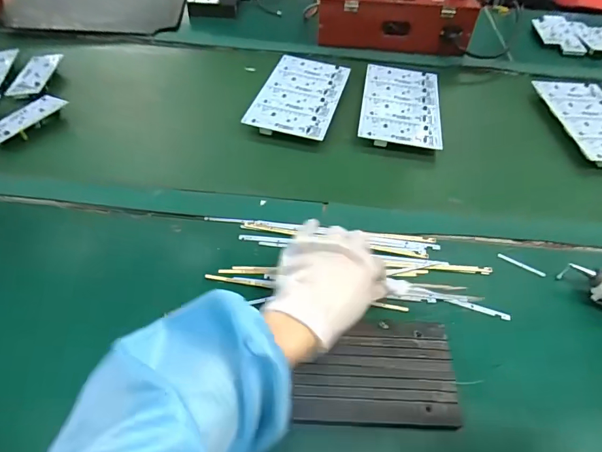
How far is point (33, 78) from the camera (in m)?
0.671
